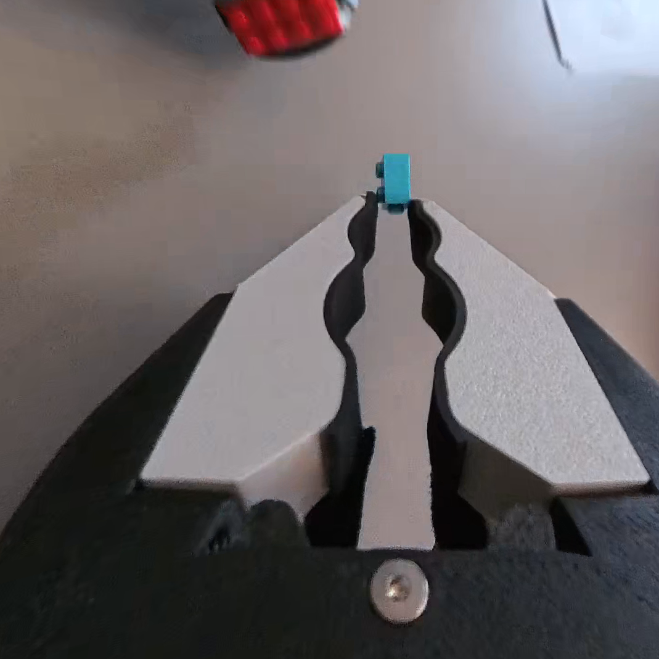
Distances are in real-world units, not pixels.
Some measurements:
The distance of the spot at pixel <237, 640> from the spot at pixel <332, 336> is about 5 centimetres.
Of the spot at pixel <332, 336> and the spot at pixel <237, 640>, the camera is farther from the spot at pixel <332, 336>.
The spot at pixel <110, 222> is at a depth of 15 centimetres.
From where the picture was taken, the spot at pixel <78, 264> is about 15 centimetres away.
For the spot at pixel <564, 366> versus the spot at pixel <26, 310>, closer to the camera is the spot at pixel <564, 366>.
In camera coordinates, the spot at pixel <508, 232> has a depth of 19 centimetres.
